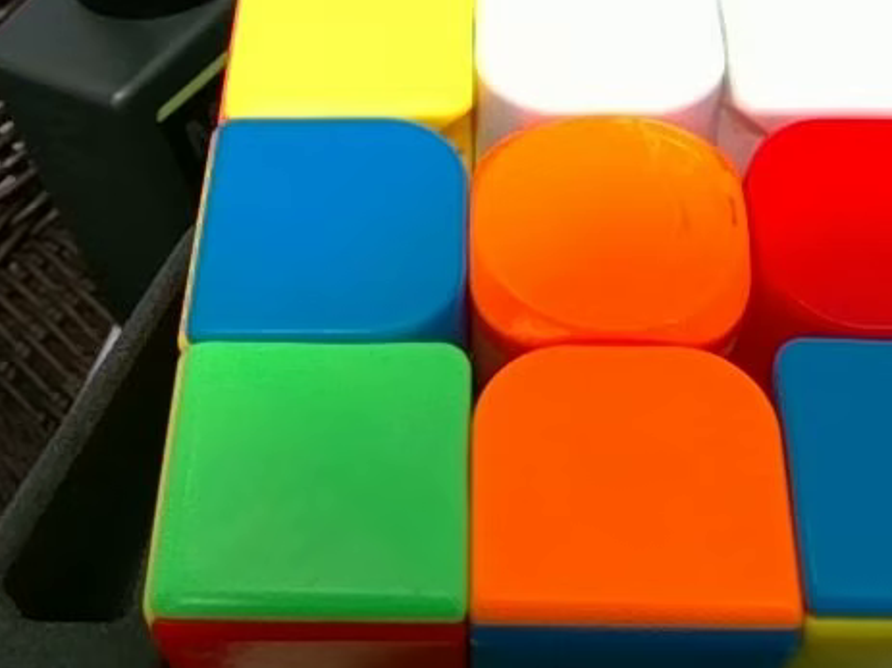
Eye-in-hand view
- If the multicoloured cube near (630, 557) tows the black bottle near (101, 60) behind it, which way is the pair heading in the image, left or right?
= right
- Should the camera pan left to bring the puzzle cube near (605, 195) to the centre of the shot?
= no
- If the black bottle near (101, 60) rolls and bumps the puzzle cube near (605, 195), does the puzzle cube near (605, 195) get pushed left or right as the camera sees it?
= right
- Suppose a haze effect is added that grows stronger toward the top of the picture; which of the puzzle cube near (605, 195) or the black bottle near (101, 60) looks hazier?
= the black bottle
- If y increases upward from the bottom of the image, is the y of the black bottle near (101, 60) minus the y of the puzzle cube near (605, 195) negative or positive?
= positive
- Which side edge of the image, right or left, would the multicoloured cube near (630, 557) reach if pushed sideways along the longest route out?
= left
